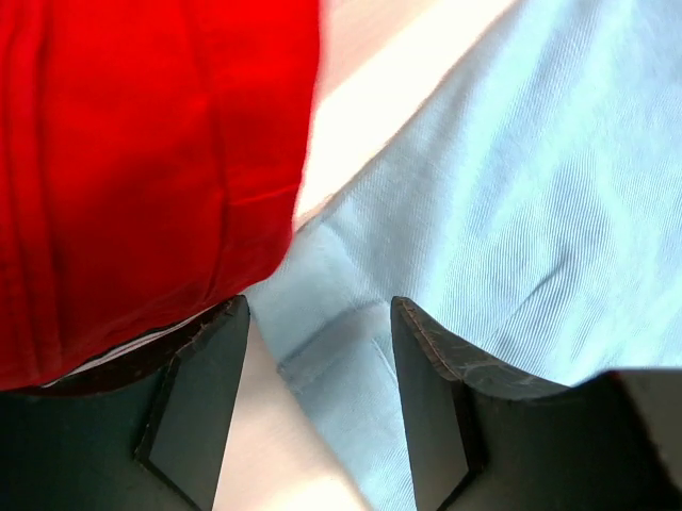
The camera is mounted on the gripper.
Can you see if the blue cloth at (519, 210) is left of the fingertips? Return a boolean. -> False
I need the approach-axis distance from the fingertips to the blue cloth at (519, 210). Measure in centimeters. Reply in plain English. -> 6.2 centimetres more.
